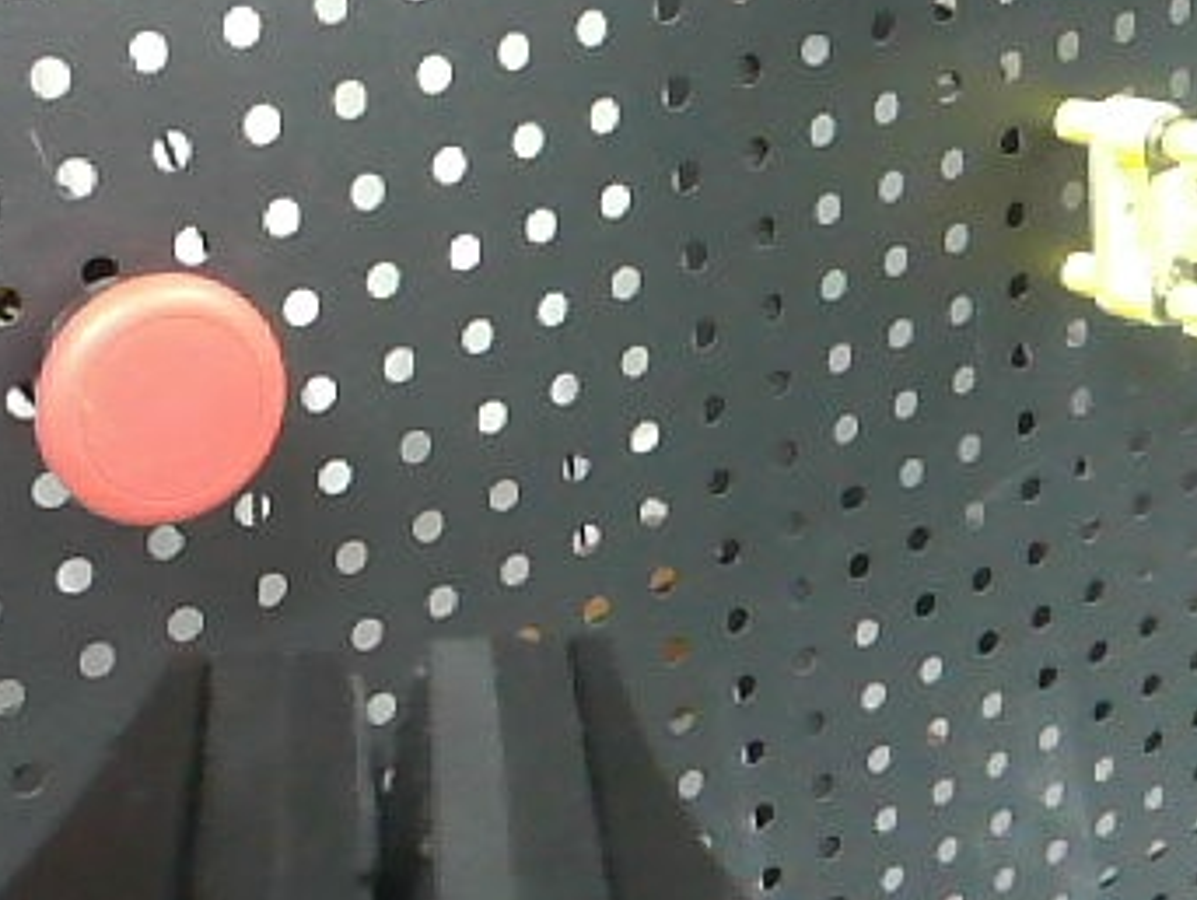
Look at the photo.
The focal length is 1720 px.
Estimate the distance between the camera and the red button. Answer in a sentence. From where the picture was taken, the red button is about 0.256 m away.
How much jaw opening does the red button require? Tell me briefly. The red button measures 0.038 m across.
